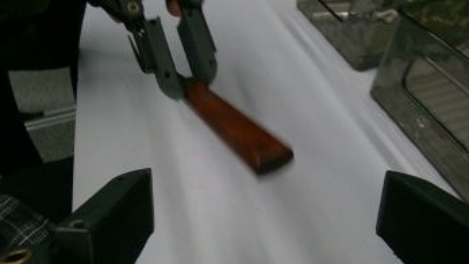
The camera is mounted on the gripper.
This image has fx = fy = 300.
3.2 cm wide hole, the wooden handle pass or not yes
